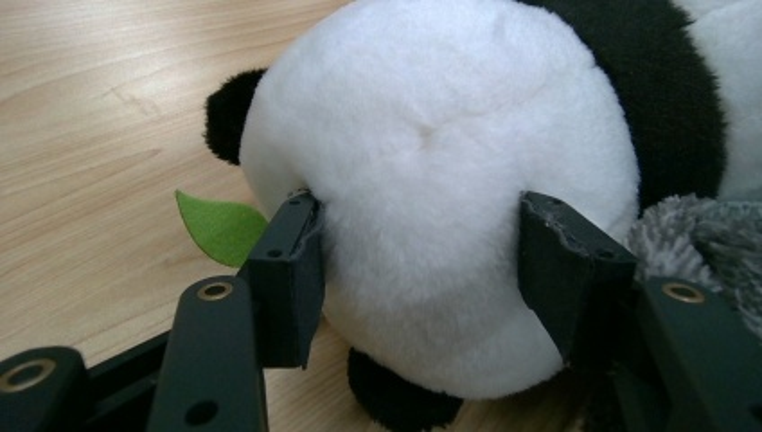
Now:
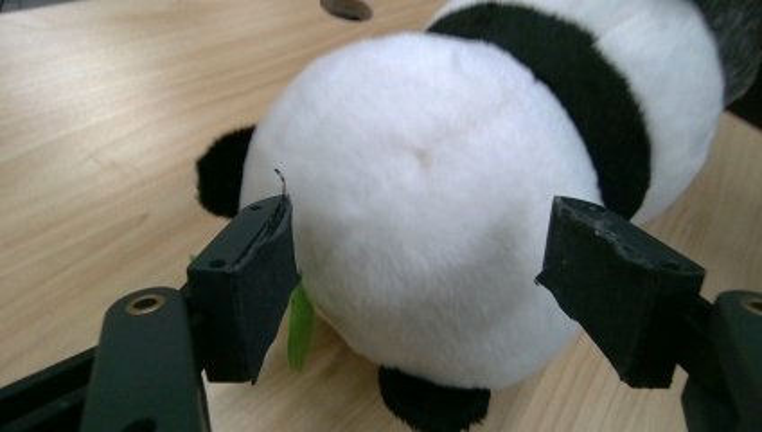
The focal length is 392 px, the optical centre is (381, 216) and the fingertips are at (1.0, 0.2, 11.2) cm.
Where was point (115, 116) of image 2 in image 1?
[142, 55]
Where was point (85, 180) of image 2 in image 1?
[105, 112]
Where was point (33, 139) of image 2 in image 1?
[61, 69]
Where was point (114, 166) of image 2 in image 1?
[134, 101]
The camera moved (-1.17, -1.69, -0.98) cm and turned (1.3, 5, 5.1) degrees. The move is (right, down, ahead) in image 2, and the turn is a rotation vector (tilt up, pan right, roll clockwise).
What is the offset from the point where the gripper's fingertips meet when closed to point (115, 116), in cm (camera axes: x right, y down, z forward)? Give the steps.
In image 1: (142, 55)
Lens distortion: small
Corrected for the turn = (142, 55) rotated by (-1.3, -5, -5.1) degrees = (81, 80)
Disparity in y = 80 - 116 = -36 px
Pixels from centre = 80 - 216 = -136 px
Depth = (focal length · move down - pixels from centre · move ahead) / disparity = (392 · (-1.69) - (-136) · (-0.98)) / (-36) = (-662.48 - 133.28) / (-36) = -795.76 / (-36) = 22.1 cm
Right of the camera = (x - centre x) · depth / focal length = (115 - 381) · 22.1 / 392 = -15.0 cm
Down from the camera = (y - centre y) · depth / focal length = (116 - 216) · 22.1 / 392 = -5.6 cm
Offset = (right, down, depth) - fingertips = (-15.0, -5.6, 22.1) - (1.0, 0.2, 11.2) = (-16.0, -5.8, 10.9) cm
Would the fingertips close on that exact spot? no
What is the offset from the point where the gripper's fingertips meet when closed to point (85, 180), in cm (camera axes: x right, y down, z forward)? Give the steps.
In image 1: (105, 112)
Lens distortion: small
Corrected for the turn = (105, 112) rotated by (-1.3, -5, -5.1) degrees = (43, 143)
Disparity in x = 43 - 85 = -42 px
Pixels from centre = 43 - 381 = -338 px
Depth = (focal length · move right - pixels from centre · move ahead) / disparity = (392 · (-1.17) - (-338) · (-0.98)) / (-42) = (-458.64 - 331.24) / (-42) = -789.88 / (-42) = 18.8 cm
Right of the camera ≈ -14.4 cm
Down from the camera ≈ -1.7 cm
Offset = (right, down, depth) - fingertips = (-14.4, -1.7, 18.8) - (1.0, 0.2, 11.2) = (-15.4, -1.9, 7.6) cm
Would the fingertips close on that exact spot? no
